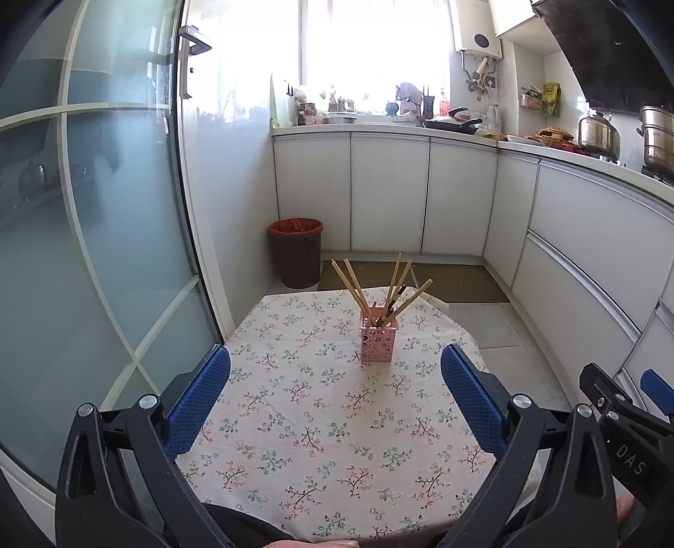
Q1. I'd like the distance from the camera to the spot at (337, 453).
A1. 35.6 cm

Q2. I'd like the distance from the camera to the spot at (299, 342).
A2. 59.8 cm

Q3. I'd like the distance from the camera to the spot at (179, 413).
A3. 6.6 cm

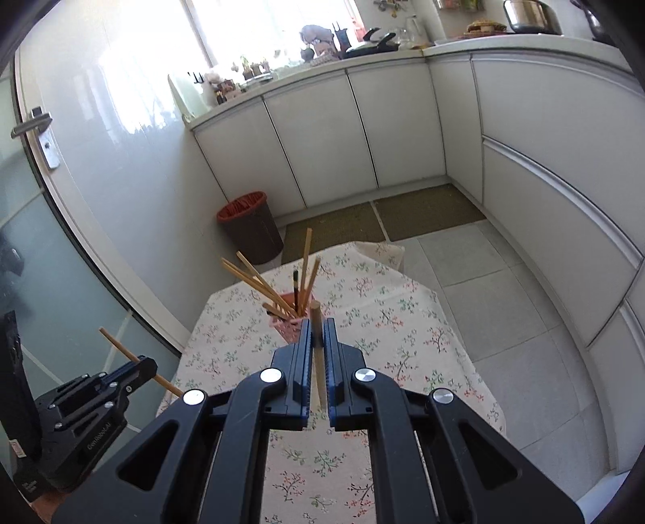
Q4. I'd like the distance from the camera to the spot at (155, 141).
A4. 74.6 cm

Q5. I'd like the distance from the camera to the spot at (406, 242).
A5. 100.7 cm

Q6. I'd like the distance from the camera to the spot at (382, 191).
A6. 127.5 cm

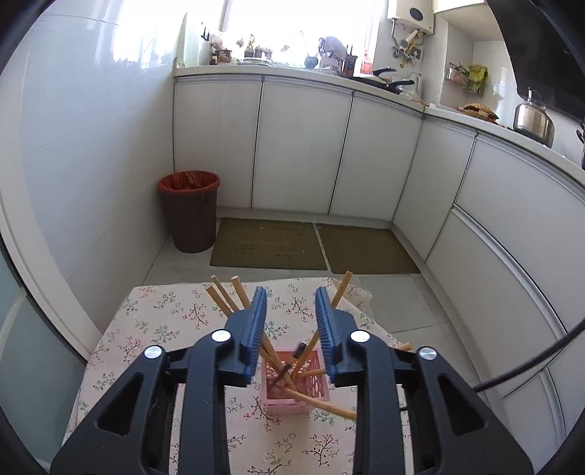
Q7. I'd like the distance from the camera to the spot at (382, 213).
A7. 121.4 cm

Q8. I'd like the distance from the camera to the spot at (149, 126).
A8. 63.5 cm

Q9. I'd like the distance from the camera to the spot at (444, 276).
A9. 79.7 cm

